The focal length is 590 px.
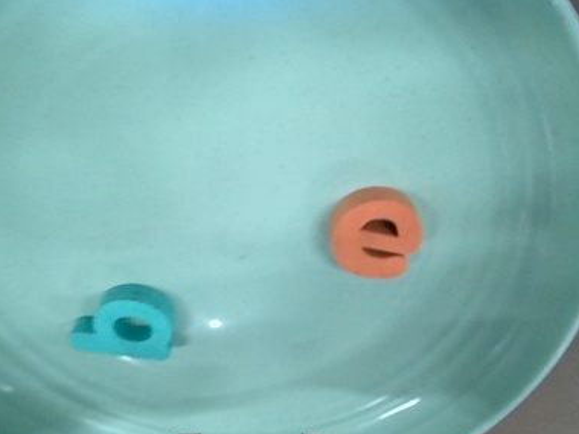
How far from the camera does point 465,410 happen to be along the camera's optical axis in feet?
0.59

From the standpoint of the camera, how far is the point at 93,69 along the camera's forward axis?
0.467 feet

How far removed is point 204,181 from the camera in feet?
0.52

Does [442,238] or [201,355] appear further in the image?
[201,355]

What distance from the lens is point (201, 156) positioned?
15.5 centimetres

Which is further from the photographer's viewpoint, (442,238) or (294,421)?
(294,421)

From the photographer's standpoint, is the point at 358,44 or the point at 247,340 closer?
the point at 358,44

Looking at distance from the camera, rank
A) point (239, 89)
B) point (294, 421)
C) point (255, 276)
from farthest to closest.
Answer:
point (294, 421) > point (255, 276) > point (239, 89)

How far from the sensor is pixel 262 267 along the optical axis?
0.566 ft

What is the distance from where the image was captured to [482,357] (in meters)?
0.18

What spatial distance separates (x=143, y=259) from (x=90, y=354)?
0.137 ft

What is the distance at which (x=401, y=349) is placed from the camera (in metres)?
0.18

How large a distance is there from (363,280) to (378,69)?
0.06m

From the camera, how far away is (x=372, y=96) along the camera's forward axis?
14.6 centimetres

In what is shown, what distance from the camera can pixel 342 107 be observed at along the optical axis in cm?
14.8

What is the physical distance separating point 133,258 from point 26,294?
36 millimetres

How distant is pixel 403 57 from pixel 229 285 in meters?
0.08

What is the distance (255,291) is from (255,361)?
0.093 ft

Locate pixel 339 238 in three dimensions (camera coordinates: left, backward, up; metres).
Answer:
(-0.014, -0.163, -0.006)

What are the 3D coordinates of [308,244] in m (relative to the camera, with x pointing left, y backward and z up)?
(-0.005, -0.169, -0.008)

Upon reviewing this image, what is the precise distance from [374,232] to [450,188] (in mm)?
23

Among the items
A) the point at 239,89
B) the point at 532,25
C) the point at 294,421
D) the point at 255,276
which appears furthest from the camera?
the point at 294,421

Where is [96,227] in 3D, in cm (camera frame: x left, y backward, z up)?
(5.4, -16.5, -0.3)
